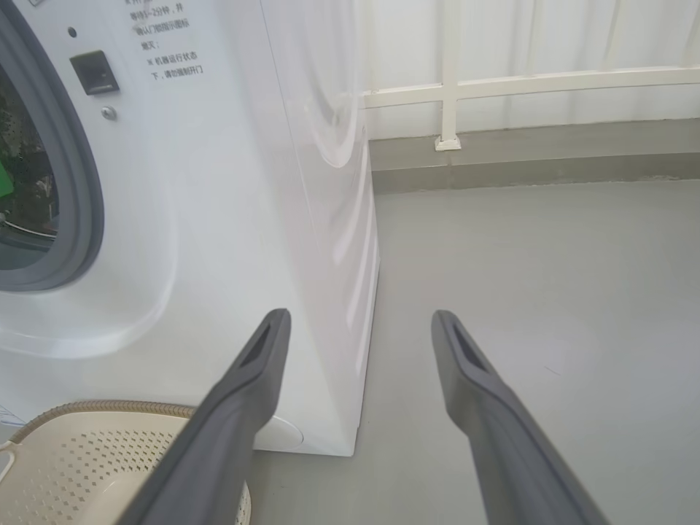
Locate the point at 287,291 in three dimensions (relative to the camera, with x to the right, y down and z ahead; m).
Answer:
(-0.048, 0.022, 0.276)

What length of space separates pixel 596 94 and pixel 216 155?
1309 mm

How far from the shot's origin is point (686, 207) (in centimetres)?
83.2

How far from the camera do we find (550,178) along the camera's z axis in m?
1.013

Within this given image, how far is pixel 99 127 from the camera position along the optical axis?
0.239 metres

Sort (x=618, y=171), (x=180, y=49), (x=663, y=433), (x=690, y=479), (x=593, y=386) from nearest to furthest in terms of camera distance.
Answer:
(x=180, y=49)
(x=690, y=479)
(x=663, y=433)
(x=593, y=386)
(x=618, y=171)

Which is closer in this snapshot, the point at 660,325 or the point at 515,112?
the point at 660,325

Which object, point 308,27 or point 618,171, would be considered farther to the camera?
point 618,171

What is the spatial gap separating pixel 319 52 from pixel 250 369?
1.093 ft

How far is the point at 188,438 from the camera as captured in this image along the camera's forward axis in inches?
2.53

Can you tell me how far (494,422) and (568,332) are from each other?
62.6 cm

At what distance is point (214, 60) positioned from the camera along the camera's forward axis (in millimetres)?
189

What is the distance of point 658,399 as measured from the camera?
0.471m

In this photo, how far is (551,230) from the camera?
83.8 cm

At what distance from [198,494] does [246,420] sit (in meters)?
0.021

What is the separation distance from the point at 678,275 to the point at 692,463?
0.401 meters

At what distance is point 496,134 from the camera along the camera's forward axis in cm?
119.2

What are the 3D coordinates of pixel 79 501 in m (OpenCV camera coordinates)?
(-0.371, 0.326, 0.452)

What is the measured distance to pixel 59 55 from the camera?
21.6cm

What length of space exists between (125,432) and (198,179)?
1.296 feet

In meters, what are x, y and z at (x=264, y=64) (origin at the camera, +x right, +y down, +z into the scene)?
(-0.051, -0.116, 0.219)

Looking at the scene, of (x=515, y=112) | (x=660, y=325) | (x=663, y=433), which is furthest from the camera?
(x=515, y=112)

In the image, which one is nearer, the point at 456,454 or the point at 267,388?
the point at 267,388
